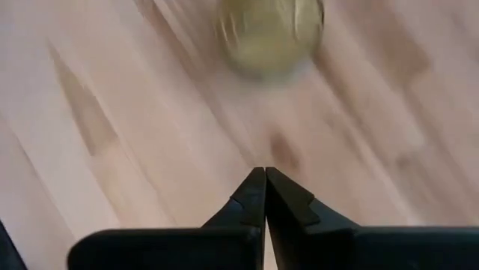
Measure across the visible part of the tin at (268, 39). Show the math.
Real size ≈ 9.0 cm
Edges: (219, 39), (320, 39)
Size in pixels = 320 - 219 = 101 px
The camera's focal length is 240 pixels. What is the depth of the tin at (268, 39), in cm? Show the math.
Distance = focal length · real size / size in pixels = 240 · 9.0 / 101 = 21.4 cm
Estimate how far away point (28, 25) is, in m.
0.228
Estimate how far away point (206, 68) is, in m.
0.217
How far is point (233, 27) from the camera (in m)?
0.218
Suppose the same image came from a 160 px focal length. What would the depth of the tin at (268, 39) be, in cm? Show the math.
Distance = focal length · real size / size in pixels = 160 · 9.0 / 101 = 14.3 cm
